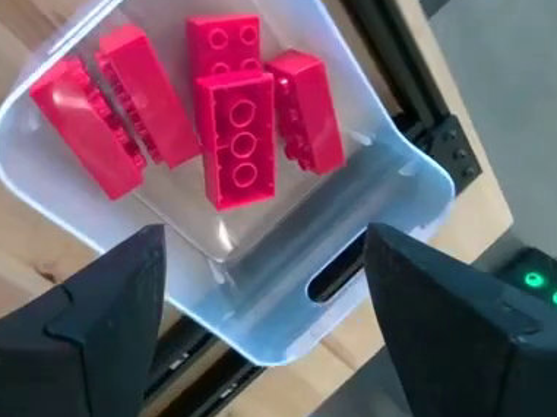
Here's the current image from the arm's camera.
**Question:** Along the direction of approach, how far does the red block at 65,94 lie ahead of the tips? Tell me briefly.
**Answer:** 10.3 cm ahead.

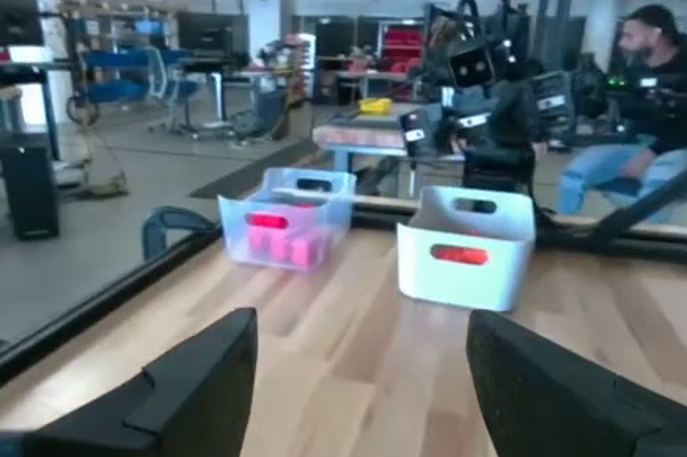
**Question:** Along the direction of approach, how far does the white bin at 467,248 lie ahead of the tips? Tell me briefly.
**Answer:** 38.6 cm ahead.

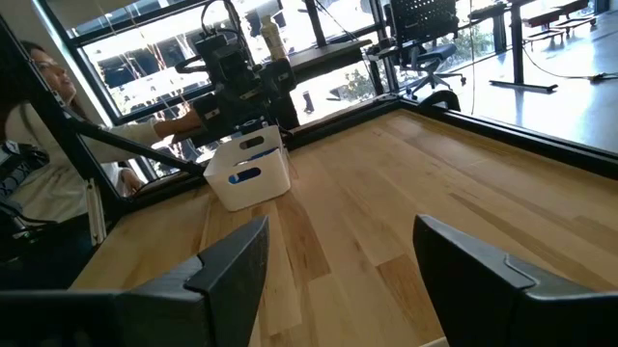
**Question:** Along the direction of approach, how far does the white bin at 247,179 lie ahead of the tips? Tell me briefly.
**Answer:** 40.6 cm ahead.

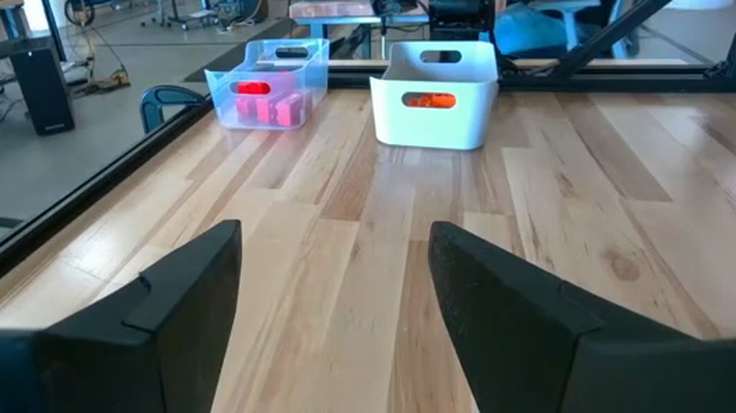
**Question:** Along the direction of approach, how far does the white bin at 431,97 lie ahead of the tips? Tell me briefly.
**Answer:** 39.7 cm ahead.

